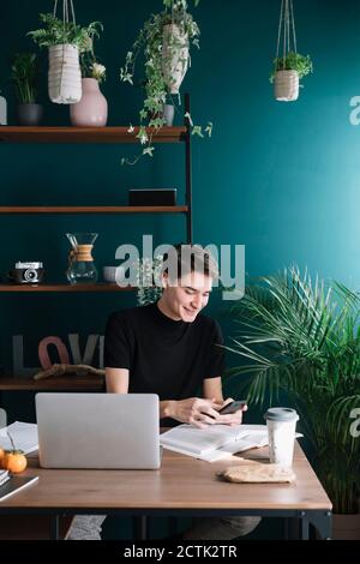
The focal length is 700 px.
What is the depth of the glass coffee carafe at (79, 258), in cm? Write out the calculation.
Edges: (81, 233), (81, 282)
Actual span: about 24.2 cm
Span in the image = 282 - 233 = 49 px
Depth = focal length * actual span / span in the image = 700 * 24.2 / 49 = 345.7 cm
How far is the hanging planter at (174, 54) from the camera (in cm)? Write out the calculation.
Edges: (175, 24), (175, 94)
Actual span: about 30.2 cm
Span in the image = 94 - 24 = 70 px
Depth = focal length * actual span / span in the image = 700 * 30.2 / 70 = 302.0 cm
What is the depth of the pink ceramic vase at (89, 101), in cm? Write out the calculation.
Edges: (88, 77), (88, 126)
Actual span: about 23.7 cm
Span in the image = 126 - 77 = 49 px
Depth = focal length * actual span / span in the image = 700 * 23.7 / 49 = 338.6 cm
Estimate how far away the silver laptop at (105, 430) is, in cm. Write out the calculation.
Edges: (36, 429), (159, 429)
Actual span: about 33.7 cm
Span in the image = 159 - 36 = 123 px
Depth = focal length * actual span / span in the image = 700 * 33.7 / 123 = 191.8 cm
